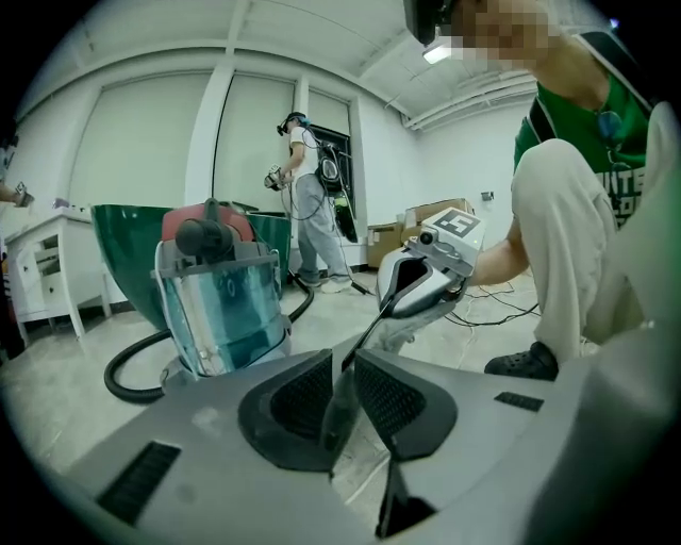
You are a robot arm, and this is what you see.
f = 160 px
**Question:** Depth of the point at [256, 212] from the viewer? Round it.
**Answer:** 143 cm

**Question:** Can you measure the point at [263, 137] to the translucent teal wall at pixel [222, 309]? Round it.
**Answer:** 194 cm

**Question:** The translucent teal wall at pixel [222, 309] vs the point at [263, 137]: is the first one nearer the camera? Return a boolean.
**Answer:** true

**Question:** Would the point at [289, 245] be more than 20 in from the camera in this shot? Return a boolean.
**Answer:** true

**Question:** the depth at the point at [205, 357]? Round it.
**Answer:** 24 cm

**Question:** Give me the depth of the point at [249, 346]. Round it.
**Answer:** 30 cm

